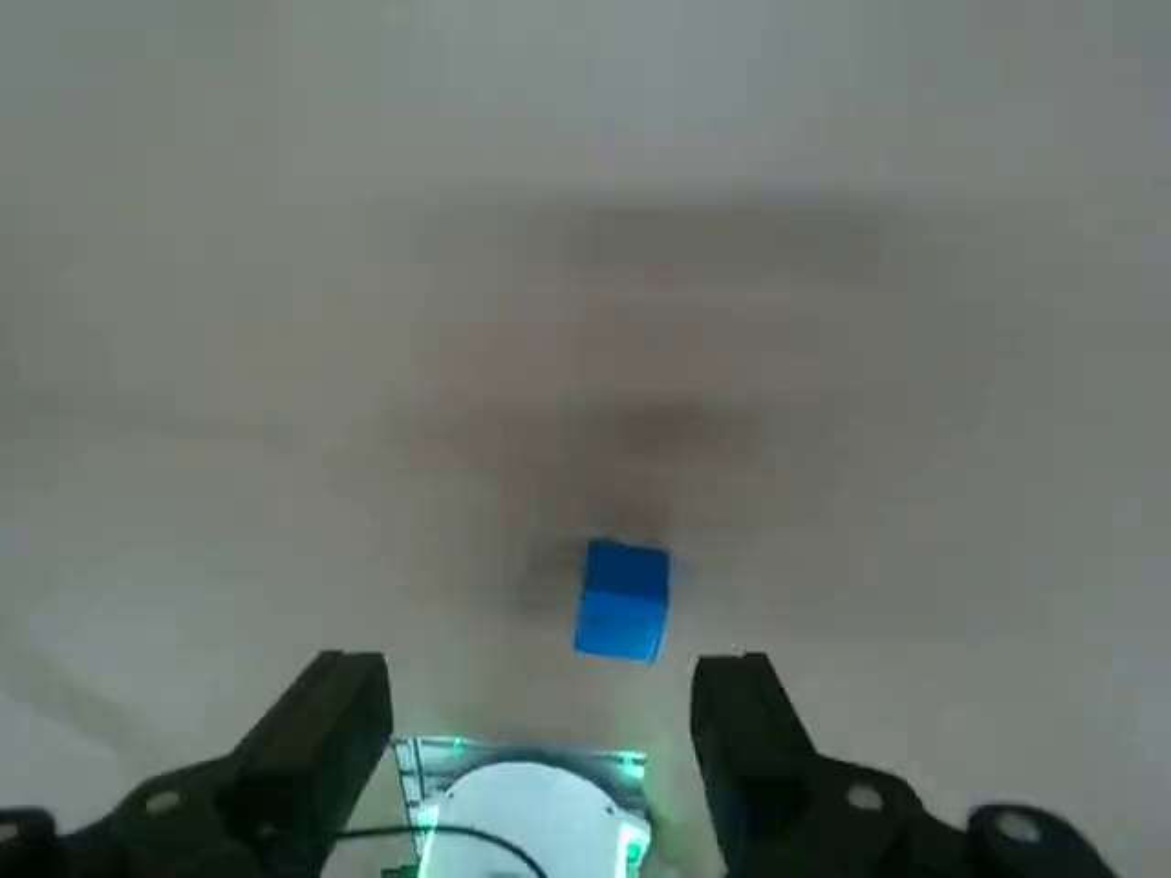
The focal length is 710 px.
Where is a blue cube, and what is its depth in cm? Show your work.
Location: (624, 595)
Endpoints: (616, 658), (631, 547)
Size in pixels = sqrt((631 - 616)^2 + (658 - 547)^2) = 112 px
Physical size ≈ 6.5 cm
Depth = focal length * physical size / size in pixels = 710 * 6.5 / 112 = 41.2 cm
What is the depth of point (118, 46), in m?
0.325
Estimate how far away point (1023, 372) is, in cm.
35.8
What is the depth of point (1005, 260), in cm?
33.3
